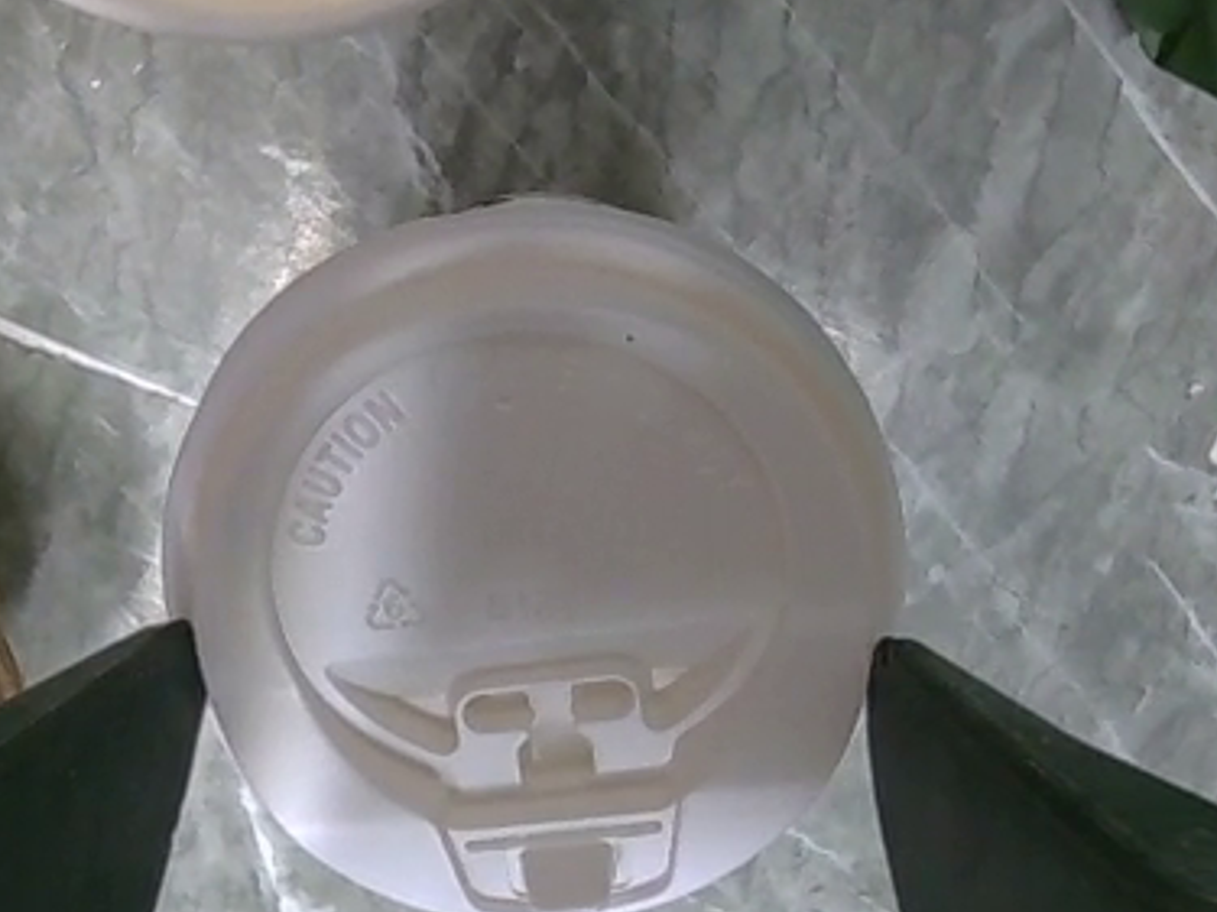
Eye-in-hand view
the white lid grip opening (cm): 8.2
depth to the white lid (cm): 14.0
